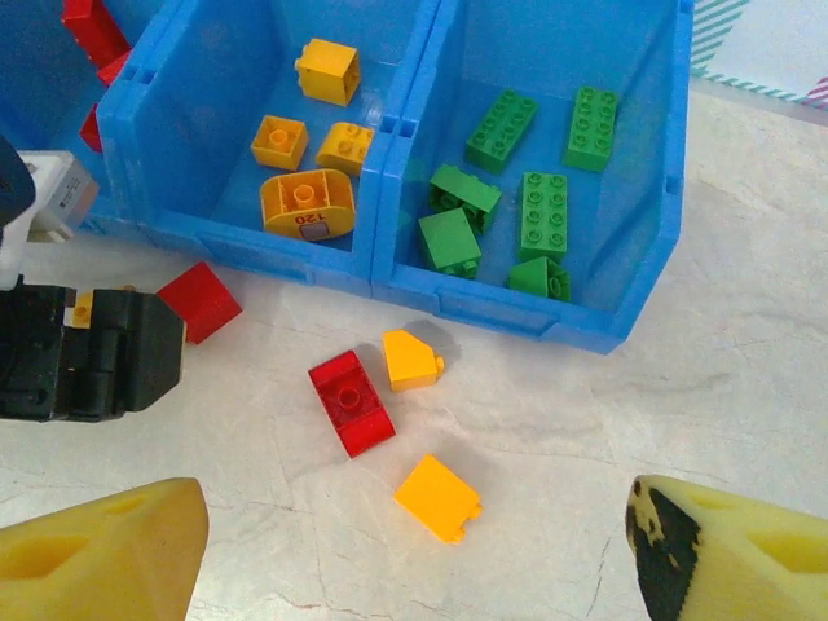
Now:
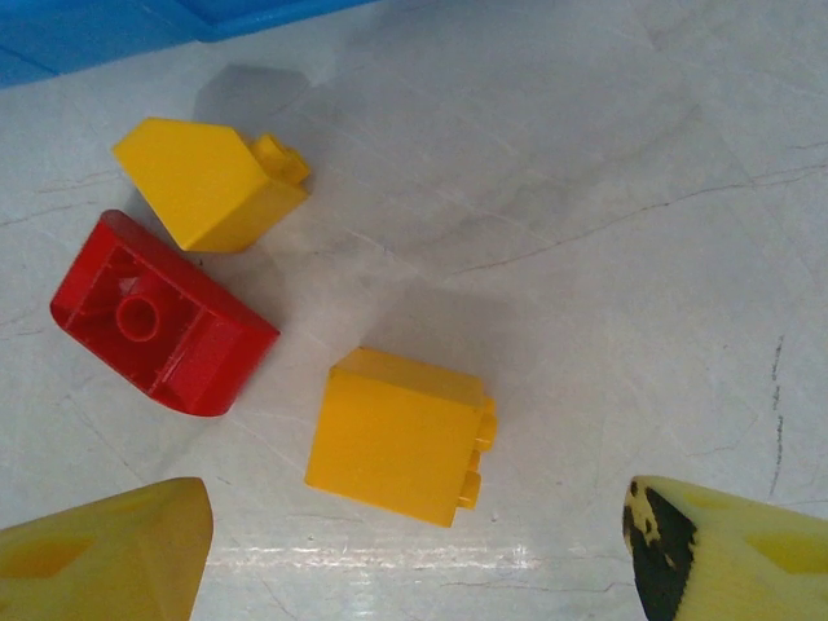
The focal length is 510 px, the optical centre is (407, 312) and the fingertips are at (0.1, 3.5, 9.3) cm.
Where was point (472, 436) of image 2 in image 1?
[472, 506]
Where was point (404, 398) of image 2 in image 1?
[452, 477]
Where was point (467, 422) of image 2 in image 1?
[473, 499]
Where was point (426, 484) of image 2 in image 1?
[445, 519]
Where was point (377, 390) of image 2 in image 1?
[442, 469]
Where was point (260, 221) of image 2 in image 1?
[414, 384]
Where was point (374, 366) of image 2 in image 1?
[440, 461]
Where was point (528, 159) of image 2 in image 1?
[529, 413]
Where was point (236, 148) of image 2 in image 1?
[429, 354]
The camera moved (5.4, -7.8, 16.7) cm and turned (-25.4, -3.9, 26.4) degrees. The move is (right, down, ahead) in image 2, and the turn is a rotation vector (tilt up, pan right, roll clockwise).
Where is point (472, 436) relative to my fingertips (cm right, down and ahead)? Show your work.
Same point in image 1: (472, 506)
Lens distortion: small
Corrected for the turn = (472, 506) rotated by (25.4, 3.9, -26.4) degrees = (529, 225)
Disparity in y = 225 - 436 = -211 px
Pixels from centre = 225 - 312 = -87 px
Depth = (focal length * move down - pixels from centre * move ahead) / disparity = (510 * (-7.8) - (-87) * 16.7) / (-211) = (-3978 - (-1452.9)) / (-211) = -2525.1 / (-211) = 12.0 cm
Right of the camera = (x - centre x) * depth / focal length = (472 - 407) * 12.0 / 510 = 1.5 cm
Down from the camera = (y - centre y) * depth / focal length = (436 - 312) * 12.0 / 510 = 2.9 cm
Offset = (right, down, depth) - fingertips = (1.5, 2.9, 12.0) - (0.1, 3.5, 9.3) = (1.4, -0.6, 2.7) cm
Between the fingers? no
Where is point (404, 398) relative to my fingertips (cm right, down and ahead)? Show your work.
Same point in image 1: (452, 477)
Lens distortion: small
Corrected for the turn = (452, 477) rotated by (25.4, 3.9, -26.4) degrees = (501, 209)
Disparity in y = 209 - 398 = -189 px
Pixels from centre = 209 - 312 = -103 px
Depth = (focal length * move down - pixels from centre * move ahead) / disparity = (510 * (-7.8) - (-103) * 16.7) / (-189) = (-3978 - (-1720.1)) / (-189) = -2257.9 / (-189) = 11.9 cm
Right of the camera = (x - centre x) * depth / focal length = (404 - 407) * 11.9 / 510 = -0.1 cm
Down from the camera = (y - centre y) * depth / focal length = (398 - 312) * 11.9 / 510 = 2.0 cm
Offset = (right, down, depth) - fingertips = (-0.1, 2.0, 11.9) - (0.1, 3.5, 9.3) = (-0.2, -1.5, 2.6) cm
Between the fingers? no
